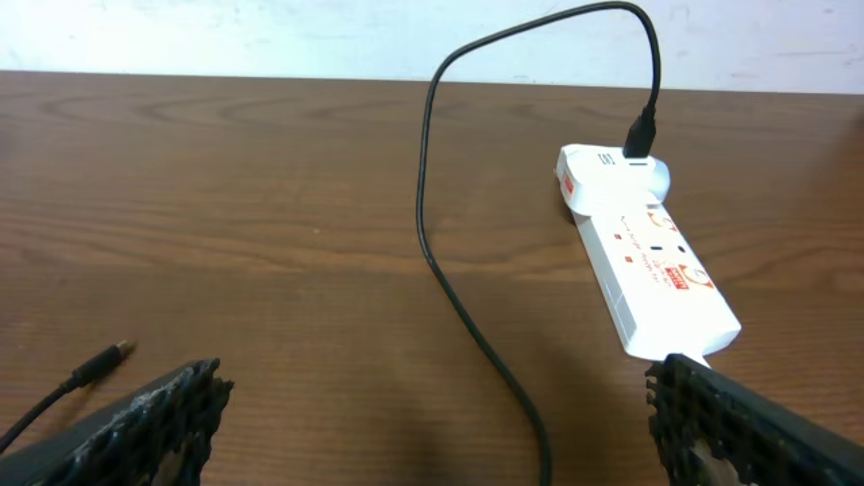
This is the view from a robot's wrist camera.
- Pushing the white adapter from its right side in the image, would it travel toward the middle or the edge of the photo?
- the middle
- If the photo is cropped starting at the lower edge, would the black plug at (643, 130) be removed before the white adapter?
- no
